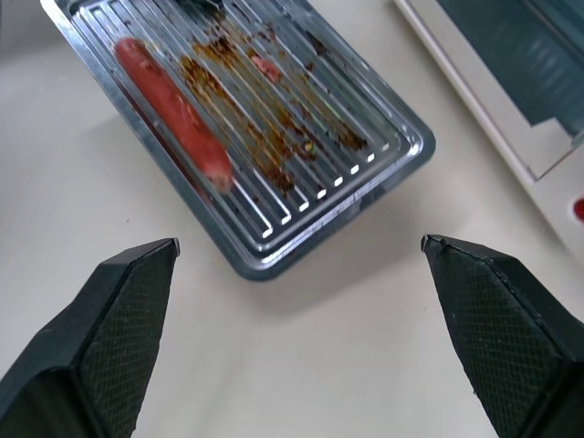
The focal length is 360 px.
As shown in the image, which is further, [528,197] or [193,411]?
[528,197]

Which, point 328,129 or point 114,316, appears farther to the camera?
point 328,129

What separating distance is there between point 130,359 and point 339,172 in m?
0.15

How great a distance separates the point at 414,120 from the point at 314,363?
0.476 feet

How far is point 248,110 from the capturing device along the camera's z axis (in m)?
0.21

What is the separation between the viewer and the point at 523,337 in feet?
0.21

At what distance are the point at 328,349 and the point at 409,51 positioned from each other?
24.7 centimetres

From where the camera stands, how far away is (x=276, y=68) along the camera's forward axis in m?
0.22

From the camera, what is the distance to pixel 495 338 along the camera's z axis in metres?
0.07

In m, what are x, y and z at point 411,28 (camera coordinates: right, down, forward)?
(0.108, -0.165, 0.308)

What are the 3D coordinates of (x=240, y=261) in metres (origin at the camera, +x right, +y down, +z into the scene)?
(-0.022, 0.020, 0.169)

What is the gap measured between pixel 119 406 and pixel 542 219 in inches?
9.86

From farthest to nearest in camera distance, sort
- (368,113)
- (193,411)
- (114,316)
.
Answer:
(368,113) > (193,411) > (114,316)

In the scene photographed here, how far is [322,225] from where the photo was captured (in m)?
0.18

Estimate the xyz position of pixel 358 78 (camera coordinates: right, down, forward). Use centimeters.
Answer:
(4.3, -8.6, 21.8)

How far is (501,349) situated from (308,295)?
12.8 centimetres

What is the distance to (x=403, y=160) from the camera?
7.89 inches

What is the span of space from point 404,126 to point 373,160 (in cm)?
2.8

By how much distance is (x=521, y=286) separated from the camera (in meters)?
0.07

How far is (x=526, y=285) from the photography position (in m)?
0.07

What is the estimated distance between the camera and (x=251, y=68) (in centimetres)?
22.1

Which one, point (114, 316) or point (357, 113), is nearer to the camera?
point (114, 316)

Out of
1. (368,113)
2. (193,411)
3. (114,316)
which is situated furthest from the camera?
(368,113)
